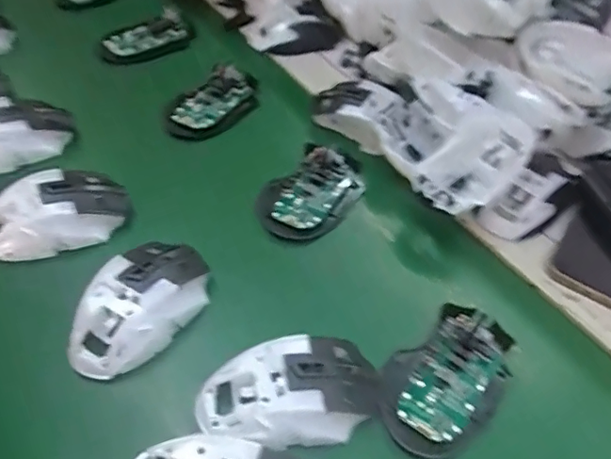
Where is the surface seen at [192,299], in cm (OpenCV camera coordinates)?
(-8.2, 5.1, 39.1)

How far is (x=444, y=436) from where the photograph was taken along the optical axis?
33.1cm

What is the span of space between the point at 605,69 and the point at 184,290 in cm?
41.7

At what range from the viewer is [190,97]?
572mm

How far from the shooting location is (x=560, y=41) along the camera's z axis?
1.628 feet

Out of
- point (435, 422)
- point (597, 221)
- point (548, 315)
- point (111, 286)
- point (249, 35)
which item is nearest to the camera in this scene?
point (435, 422)

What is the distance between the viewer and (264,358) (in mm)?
340

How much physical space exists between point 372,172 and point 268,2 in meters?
0.265

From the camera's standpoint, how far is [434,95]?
50.5 cm

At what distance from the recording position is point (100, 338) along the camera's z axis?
371mm

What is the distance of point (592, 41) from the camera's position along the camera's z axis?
484mm

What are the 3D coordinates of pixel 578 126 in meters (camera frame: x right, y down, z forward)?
(0.246, -0.092, 0.477)

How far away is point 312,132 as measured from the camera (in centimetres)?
58.6

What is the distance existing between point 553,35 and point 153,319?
431 mm

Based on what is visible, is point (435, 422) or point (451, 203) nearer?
point (435, 422)

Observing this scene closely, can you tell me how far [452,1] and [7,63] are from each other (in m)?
0.490

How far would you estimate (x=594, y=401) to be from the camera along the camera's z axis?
0.385 meters

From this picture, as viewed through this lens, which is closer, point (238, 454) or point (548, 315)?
point (238, 454)

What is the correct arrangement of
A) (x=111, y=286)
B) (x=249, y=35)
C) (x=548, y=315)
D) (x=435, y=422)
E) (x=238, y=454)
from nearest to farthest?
(x=238, y=454) → (x=435, y=422) → (x=111, y=286) → (x=548, y=315) → (x=249, y=35)

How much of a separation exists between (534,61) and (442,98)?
0.096 metres

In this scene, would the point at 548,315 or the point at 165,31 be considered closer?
the point at 548,315

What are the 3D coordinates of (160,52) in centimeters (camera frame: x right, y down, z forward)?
(-16.0, -19.5, 61.2)

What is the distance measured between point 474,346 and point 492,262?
110 millimetres
